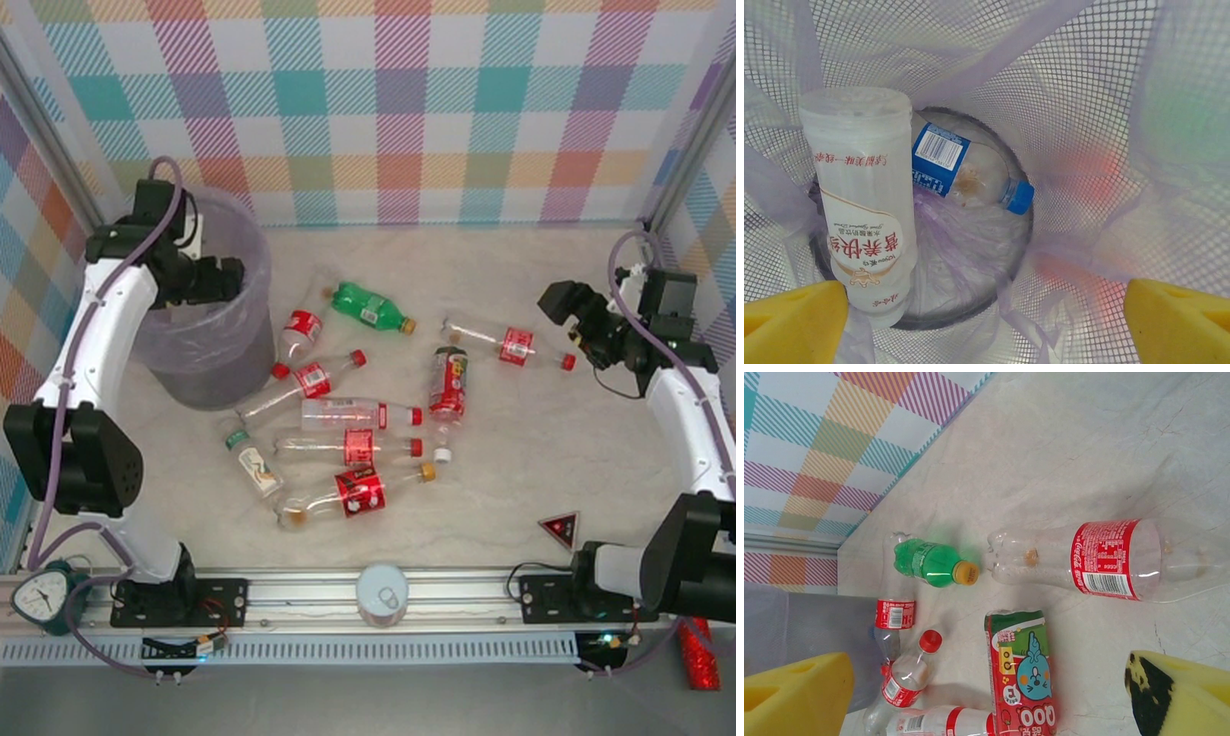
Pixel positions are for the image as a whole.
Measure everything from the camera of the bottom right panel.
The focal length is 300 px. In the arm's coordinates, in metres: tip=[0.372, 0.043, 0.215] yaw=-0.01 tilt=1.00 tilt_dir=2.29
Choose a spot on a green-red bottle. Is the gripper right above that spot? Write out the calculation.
Green-red bottle: pixel (1020, 676)
Going straight down, the gripper lands at: (1177, 636)
Gap right in the image ≈ -0.119 m
Gap up in the image ≈ -0.035 m
Image right, in the arm's axes = (cos(yaw), sin(yaw)) = (cos(-0.01), sin(-0.01)) = (1.000, -0.010)
Image up, in the arm's axes = (-sin(yaw), cos(yaw)) = (0.010, 1.000)
Move = gap right · image right + gap up · image up = -0.119 · (1.000, -0.010) + (-0.035) · (0.010, 1.000) = (-0.119, -0.034) m
Target = tip + move = (0.372, 0.043) + (-0.119, -0.034) = (0.253, 0.009) m
Length of the move = √((-0.119)² + (-0.034)²) = 0.124 m
Lined up (within 0.02 m)? 0.124 ≥ 0.02, so no
